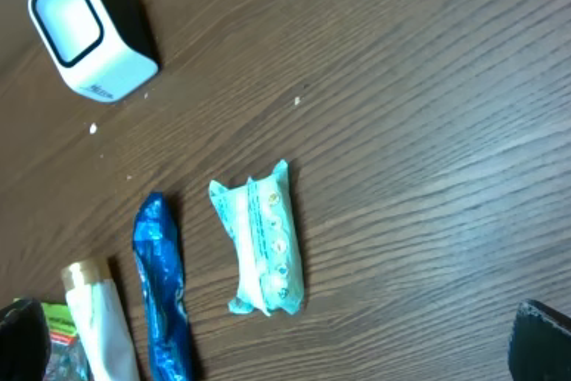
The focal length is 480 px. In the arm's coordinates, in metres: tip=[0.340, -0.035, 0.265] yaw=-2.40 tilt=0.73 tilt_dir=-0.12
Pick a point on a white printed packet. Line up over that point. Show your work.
White printed packet: at (253, 206)
Going straight down, the gripper lands at: (477, 236)
Error right in the picture ≈ -0.162 m
Error up in the picture ≈ 0.020 m
Picture right, in the arm's axes = (cos(yaw), sin(yaw)) = (cos(-2.40), sin(-2.40)) = (-0.737, -0.675)
Picture up, in the arm's axes = (-sin(yaw), cos(yaw)) = (0.675, -0.737)
Move = error right × picture right + error up × picture up = -0.162 × (-0.737, -0.675) + 0.020 × (0.675, -0.737) = (0.133, 0.095) m
Target = tip + move = (0.340, -0.035) + (0.133, 0.095) = (0.473, 0.060) m
Length of the move = √(0.133² + 0.095²) = 0.163 m
Lined up before moving (within 0.02 m)? 0.163 ≥ 0.02, so no
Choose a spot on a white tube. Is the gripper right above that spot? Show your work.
White tube: at (95, 306)
Going straight down, the gripper lands at: (477, 236)
Error right in the picture ≈ -0.351 m
Error up in the picture ≈ -0.083 m
Picture right, in the arm's axes = (cos(yaw), sin(yaw)) = (cos(-2.40), sin(-2.40)) = (-0.737, -0.675)
Picture up, in the arm's axes = (-sin(yaw), cos(yaw)) = (0.675, -0.737)
Move = error right × picture right + error up × picture up = -0.351 × (-0.737, -0.675) + (-0.083) × (0.675, -0.737) = (0.203, 0.298) m
Target = tip + move = (0.340, -0.035) + (0.203, 0.298) = (0.543, 0.263) m
Length of the move = √(0.203² + 0.298²) = 0.361 m
Lined up (within 0.02 m)? 0.361 ≥ 0.02, so no
